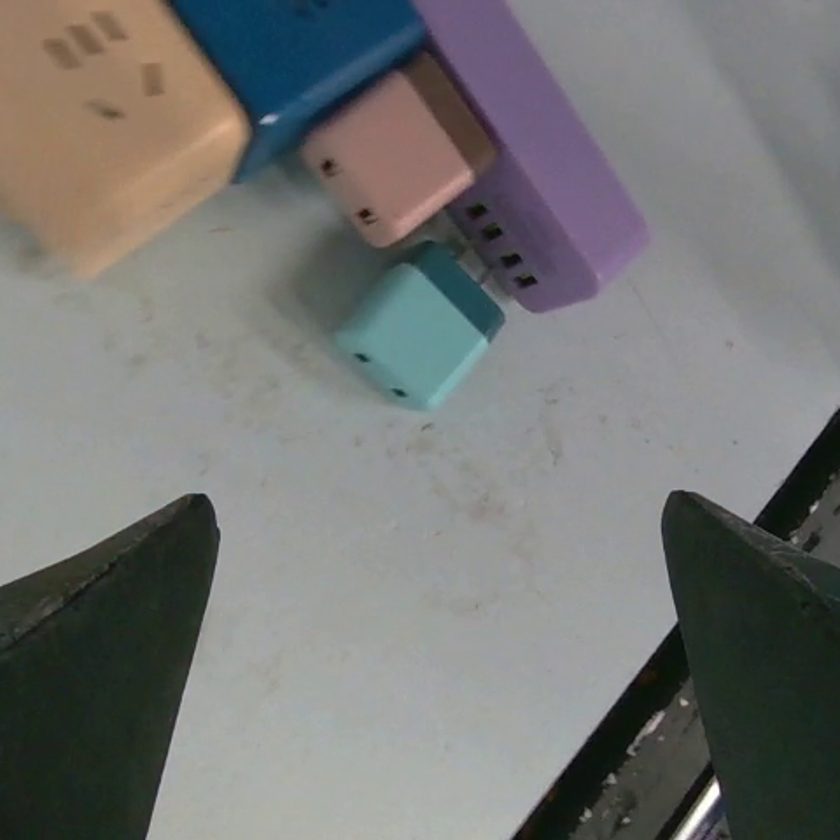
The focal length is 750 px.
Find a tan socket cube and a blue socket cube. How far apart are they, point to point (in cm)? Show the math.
Tan socket cube: pixel (382, 153), depth ≈ 22.0 cm
Blue socket cube: pixel (417, 333), depth ≈ 24.9 cm
Offset across the image ≈ 5.0 cm
Depth offset = 24.9 − 22.0 = 2.9 cm
Straight-line distance = √(offset across the image² + depth offset²) = √(5.0² + 2.9²) = 5.8 cm
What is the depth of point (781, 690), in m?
0.10
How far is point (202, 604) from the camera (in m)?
0.14
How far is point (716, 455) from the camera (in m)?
0.34
